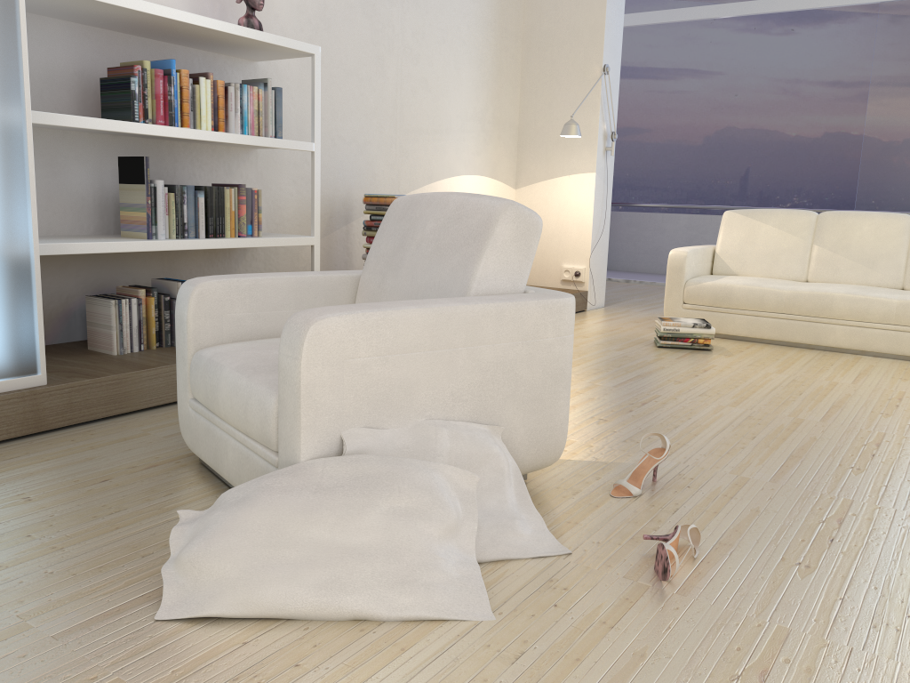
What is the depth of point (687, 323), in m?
4.833
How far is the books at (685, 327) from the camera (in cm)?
485.1
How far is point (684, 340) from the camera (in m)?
4.843
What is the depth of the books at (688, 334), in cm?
485.7
